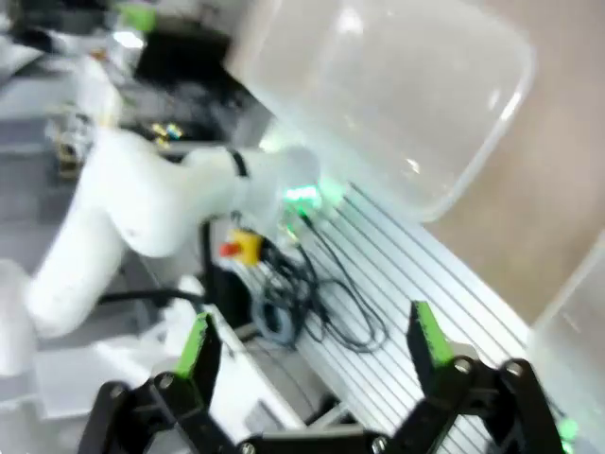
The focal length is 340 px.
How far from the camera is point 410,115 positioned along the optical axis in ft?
1.26

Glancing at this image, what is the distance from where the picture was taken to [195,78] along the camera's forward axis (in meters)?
1.48

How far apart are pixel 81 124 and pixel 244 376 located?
1.73 meters

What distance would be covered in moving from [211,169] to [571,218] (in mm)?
485

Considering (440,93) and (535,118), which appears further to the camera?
(440,93)

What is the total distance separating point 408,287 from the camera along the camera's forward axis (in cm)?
57.3

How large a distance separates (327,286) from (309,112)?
0.35m

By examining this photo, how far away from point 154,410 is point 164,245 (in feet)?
1.30

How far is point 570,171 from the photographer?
0.27 metres

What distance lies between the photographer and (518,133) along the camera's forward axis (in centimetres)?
30.1

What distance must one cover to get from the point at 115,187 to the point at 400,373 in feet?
1.93

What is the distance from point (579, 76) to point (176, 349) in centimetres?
100.8

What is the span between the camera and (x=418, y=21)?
13.91 inches

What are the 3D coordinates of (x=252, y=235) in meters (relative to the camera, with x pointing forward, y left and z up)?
(0.777, 0.114, -0.004)

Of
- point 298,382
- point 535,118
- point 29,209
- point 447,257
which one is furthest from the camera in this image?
point 29,209

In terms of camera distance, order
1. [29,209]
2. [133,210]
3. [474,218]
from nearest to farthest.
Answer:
[474,218]
[133,210]
[29,209]

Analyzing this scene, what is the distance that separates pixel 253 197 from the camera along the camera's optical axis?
0.58 m

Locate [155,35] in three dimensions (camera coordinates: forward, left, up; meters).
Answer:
(1.179, 0.619, 0.834)

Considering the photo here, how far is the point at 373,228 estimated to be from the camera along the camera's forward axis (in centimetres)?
60.6

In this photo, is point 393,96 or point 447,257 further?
point 447,257

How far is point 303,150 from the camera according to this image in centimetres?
67.7

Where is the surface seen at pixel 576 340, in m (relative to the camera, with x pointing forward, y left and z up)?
(0.276, -0.299, -0.116)

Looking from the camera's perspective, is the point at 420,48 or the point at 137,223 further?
the point at 137,223
